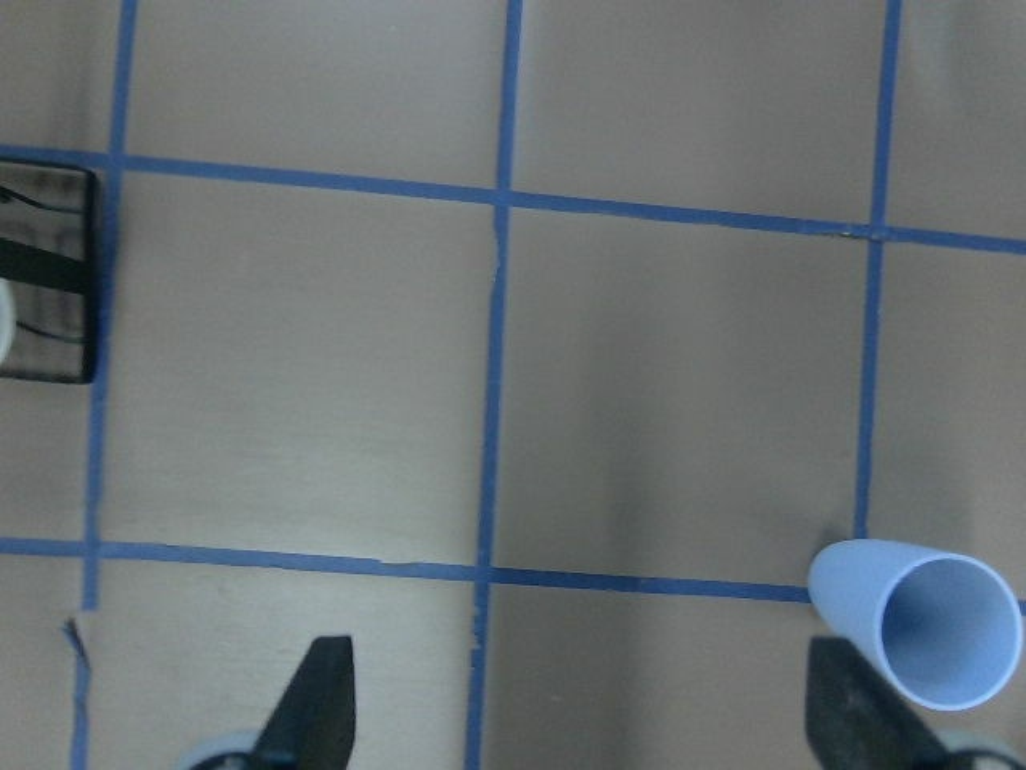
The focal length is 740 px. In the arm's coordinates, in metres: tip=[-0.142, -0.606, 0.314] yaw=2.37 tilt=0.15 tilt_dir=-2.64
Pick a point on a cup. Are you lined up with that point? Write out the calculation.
Cup: pixel (932, 616)
Where the gripper would land: (516, 493)
Error right in the image ~ 0.256 m
Error up in the image ~ -0.077 m
Image right, in the arm's axes = (cos(yaw), sin(yaw)) = (cos(2.37), sin(2.37)) = (-0.717, 0.697)
Image up, in the arm's axes = (-sin(yaw), cos(yaw)) = (-0.697, -0.717)
Move = error right * image right + error up * image up = 0.256 * (-0.717, 0.697) + (-0.077) * (-0.697, -0.717) = (-0.130, 0.234) m
New position = tip + move = (-0.142, -0.606) + (-0.130, 0.234) = (-0.272, -0.372) m
Distance to move = sqrt((-0.130)**2 + 0.234**2) = 0.268 m
Lined up (within 0.02 m)? 0.268 >= 0.02, so no
